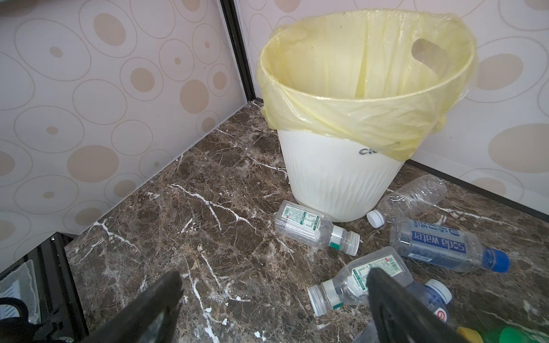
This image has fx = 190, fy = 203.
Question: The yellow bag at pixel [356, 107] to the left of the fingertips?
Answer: no

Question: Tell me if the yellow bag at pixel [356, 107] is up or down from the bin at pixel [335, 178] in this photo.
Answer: up

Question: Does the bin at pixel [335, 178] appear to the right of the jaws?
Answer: yes

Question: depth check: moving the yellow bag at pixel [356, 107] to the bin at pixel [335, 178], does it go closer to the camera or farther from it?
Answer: farther

